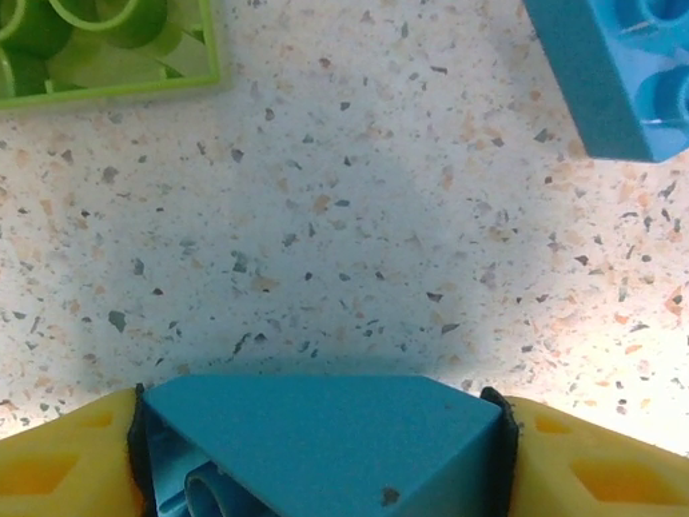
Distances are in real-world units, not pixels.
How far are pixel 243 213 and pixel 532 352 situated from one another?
2.61 inches

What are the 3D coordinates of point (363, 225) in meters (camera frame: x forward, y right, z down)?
(0.102, 0.004, -0.007)

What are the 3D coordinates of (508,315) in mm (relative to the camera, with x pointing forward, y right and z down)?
(109, 33, 12)

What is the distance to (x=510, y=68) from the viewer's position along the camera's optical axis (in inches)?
3.84

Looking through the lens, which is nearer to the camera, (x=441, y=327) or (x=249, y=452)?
(x=249, y=452)

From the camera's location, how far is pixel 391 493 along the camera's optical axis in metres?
0.068

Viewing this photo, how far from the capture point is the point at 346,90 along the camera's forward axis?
0.313 feet

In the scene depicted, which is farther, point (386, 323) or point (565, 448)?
point (386, 323)

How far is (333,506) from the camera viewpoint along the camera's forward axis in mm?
66

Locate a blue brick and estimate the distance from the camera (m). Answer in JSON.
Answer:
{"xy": [330, 453], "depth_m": 0.077}

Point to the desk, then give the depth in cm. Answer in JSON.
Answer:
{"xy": [330, 226], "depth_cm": 10.1}

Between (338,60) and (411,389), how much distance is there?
0.202 ft

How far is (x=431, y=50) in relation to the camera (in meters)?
0.095

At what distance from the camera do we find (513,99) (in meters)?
0.099

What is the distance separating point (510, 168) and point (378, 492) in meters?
0.064

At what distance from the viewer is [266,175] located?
0.320 feet

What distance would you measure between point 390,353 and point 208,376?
37 millimetres

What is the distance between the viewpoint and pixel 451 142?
0.100 meters

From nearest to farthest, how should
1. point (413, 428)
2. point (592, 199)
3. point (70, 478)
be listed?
point (70, 478), point (413, 428), point (592, 199)
